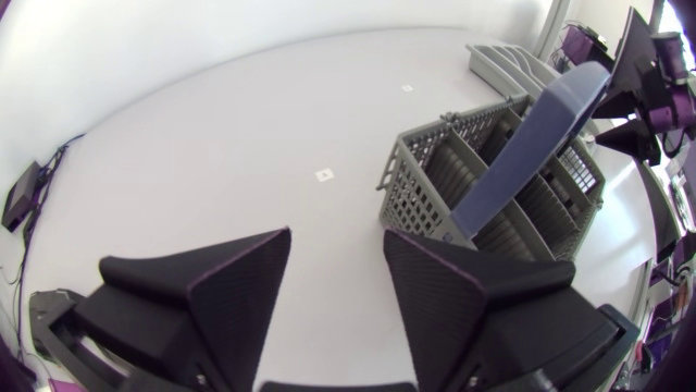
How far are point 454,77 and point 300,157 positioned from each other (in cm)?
42.7

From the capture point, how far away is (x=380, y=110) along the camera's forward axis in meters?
0.434

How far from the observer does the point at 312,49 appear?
0.548 meters

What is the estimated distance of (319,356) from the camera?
0.667 feet

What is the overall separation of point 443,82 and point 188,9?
61.3cm

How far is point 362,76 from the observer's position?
1.606 ft

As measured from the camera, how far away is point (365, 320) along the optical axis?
251 millimetres

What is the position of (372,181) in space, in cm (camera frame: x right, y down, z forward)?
(5.0, 0.5, 35.3)

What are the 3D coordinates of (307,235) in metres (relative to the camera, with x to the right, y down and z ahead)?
(-0.039, 0.073, 0.305)

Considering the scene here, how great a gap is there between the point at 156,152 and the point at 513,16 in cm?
125.3

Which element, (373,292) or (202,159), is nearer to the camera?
(373,292)

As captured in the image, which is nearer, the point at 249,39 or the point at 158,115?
the point at 158,115

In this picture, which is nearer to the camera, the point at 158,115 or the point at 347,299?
the point at 347,299

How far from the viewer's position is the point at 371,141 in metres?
0.393

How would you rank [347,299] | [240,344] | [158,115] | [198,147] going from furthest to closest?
[158,115] > [198,147] > [347,299] > [240,344]

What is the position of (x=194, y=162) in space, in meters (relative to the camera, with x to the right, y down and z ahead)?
(-0.233, -0.024, 0.352)

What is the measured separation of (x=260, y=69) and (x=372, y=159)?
332 millimetres

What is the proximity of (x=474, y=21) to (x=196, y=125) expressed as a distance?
3.075 feet

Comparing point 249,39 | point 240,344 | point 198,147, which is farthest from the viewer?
point 249,39

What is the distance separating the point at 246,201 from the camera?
0.323m

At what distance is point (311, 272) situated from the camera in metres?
0.278

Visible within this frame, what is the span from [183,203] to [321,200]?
0.207m

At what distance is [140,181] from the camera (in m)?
0.325
